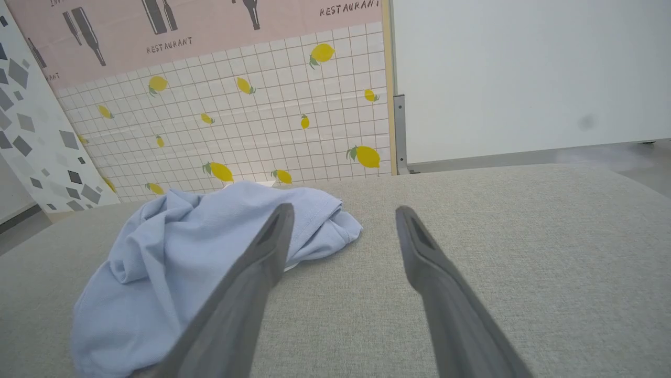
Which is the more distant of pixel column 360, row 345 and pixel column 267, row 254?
Pixel column 360, row 345.
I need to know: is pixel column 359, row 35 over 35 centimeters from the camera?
Yes.
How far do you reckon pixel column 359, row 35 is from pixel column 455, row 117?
50.9 centimeters.
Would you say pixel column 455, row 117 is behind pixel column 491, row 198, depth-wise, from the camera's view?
Yes.
